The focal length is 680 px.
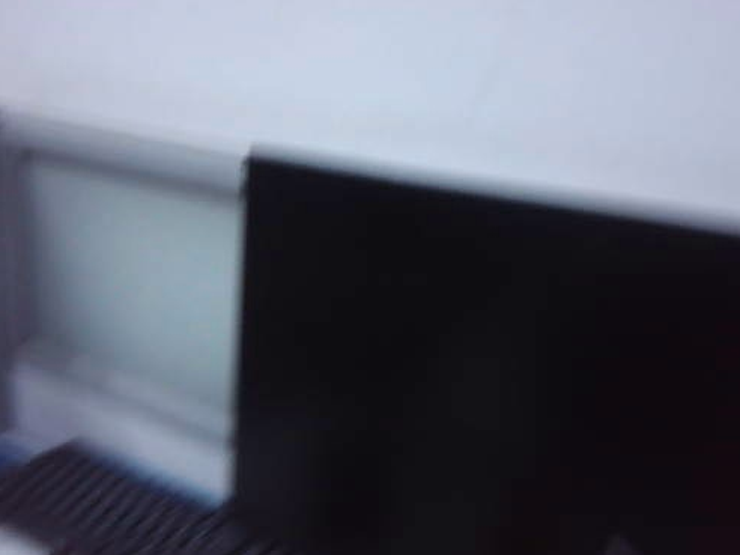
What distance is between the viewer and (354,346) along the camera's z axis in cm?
47.5

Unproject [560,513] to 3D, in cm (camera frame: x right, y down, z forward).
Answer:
(11.4, 14.2, 40.4)

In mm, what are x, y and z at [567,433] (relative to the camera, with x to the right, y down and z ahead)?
(115, 91, 391)

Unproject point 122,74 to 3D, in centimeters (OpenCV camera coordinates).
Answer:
(-24.0, -19.7, 68.7)

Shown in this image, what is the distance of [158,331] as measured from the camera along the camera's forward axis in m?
0.747

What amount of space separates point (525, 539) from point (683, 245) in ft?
0.680

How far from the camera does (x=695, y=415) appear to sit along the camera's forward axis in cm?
34.6

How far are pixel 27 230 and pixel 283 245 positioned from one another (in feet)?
1.530

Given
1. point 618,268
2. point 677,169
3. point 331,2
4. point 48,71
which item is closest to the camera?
point 618,268

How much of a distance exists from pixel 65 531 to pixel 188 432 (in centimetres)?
14.7

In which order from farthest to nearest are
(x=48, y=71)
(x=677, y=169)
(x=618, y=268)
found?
(x=48, y=71) > (x=677, y=169) > (x=618, y=268)

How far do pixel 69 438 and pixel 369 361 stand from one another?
0.543m

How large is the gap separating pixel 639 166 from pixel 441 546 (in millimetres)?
293

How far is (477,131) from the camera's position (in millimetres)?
512

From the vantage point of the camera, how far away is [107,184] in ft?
2.416

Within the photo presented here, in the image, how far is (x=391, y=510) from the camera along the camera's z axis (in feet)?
1.599

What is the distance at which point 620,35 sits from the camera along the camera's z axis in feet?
1.473

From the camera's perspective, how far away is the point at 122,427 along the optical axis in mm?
801

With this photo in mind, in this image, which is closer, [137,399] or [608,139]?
[608,139]

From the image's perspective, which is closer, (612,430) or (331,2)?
(612,430)

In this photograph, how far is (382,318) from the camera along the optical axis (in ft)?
1.491

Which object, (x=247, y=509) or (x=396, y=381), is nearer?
(x=396, y=381)

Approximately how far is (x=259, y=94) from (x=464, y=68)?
0.636ft
